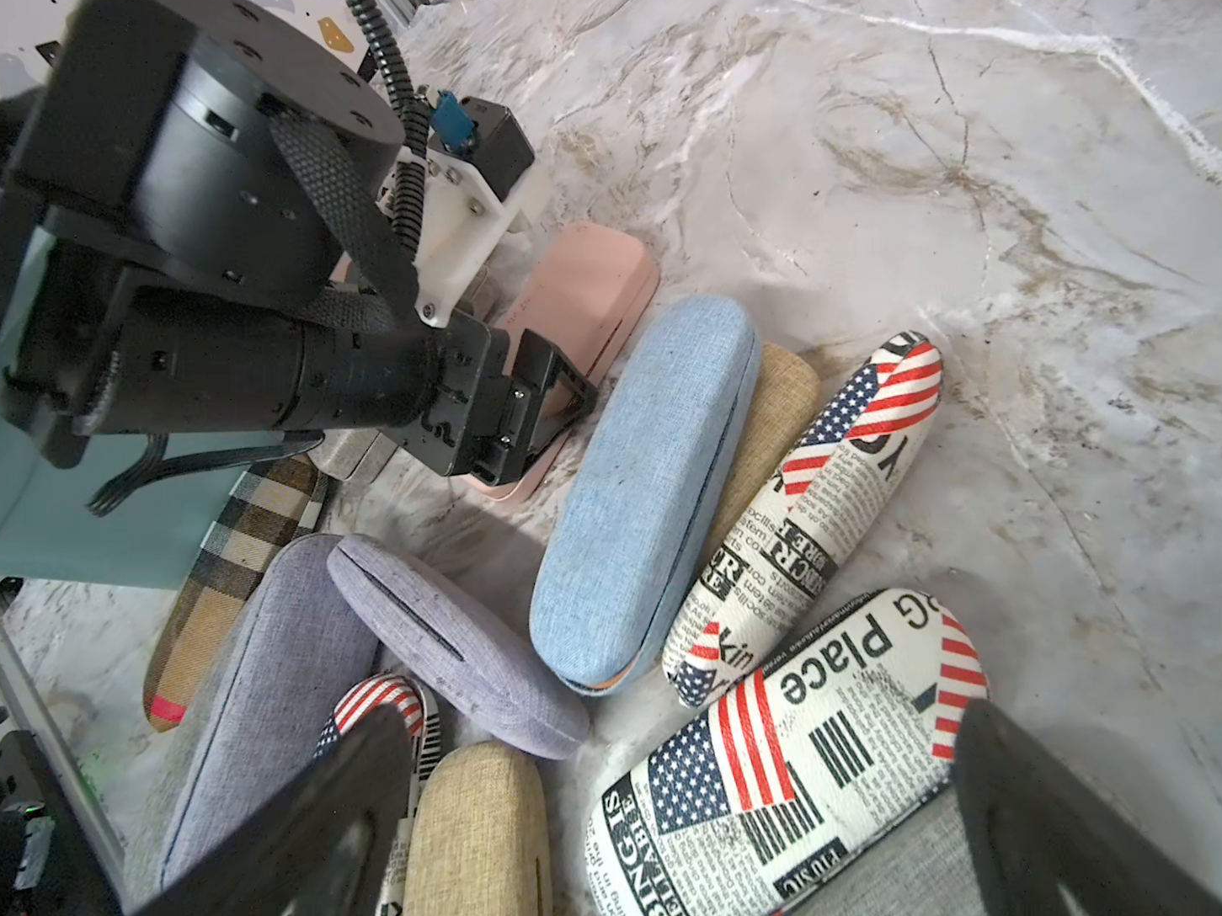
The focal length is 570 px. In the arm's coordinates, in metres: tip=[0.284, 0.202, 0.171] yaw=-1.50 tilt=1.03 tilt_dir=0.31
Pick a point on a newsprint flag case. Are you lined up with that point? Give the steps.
Newsprint flag case: pixel (787, 764)
Where the gripper would land if it went straight down: (817, 745)
Error right in the picture ~ -0.010 m
Error up in the picture ~ -0.005 m
Picture right, in the arm's axes = (cos(yaw), sin(yaw)) = (cos(-1.50), sin(-1.50)) = (0.071, -0.997)
Picture up, in the arm's axes = (-sin(yaw), cos(yaw)) = (0.997, 0.071)
Move = error right * picture right + error up * picture up = -0.010 * (0.071, -0.997) + (-0.005) * (0.997, 0.071) = (-0.006, 0.010) m
Goal = tip + move = (0.284, 0.202) + (-0.006, 0.010) = (0.278, 0.212) m
Distance to move = sqrt((-0.006)**2 + 0.010**2) = 0.012 m
Lined up (within 0.02 m)? 0.012 < 0.02, so yes
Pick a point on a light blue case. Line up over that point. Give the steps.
Light blue case: pixel (644, 494)
Where the gripper would land if it went straight down: (817, 745)
Error right in the picture ~ -0.049 m
Error up in the picture ~ 0.077 m
Picture right, in the arm's axes = (cos(yaw), sin(yaw)) = (cos(-1.50), sin(-1.50)) = (0.071, -0.997)
Picture up, in the arm's axes = (-sin(yaw), cos(yaw)) = (0.997, 0.071)
Move = error right * picture right + error up * picture up = -0.049 * (0.071, -0.997) + 0.077 * (0.997, 0.071) = (0.073, 0.054) m
Goal = tip + move = (0.284, 0.202) + (0.073, 0.054) = (0.357, 0.256) m
Distance to move = sqrt(0.073**2 + 0.054**2) = 0.091 m
Lined up before the move (within 0.02 m)? 0.091 >= 0.02, so no
